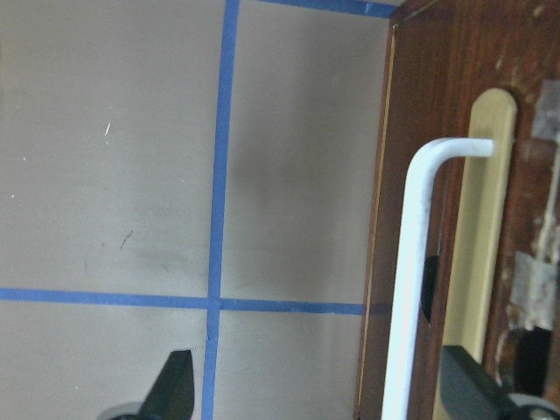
1. If I'm looking through this camera, how far away is the white bar handle @ (413, 280)?
Around 181 millimetres.
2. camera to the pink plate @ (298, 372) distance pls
No pink plate visible.
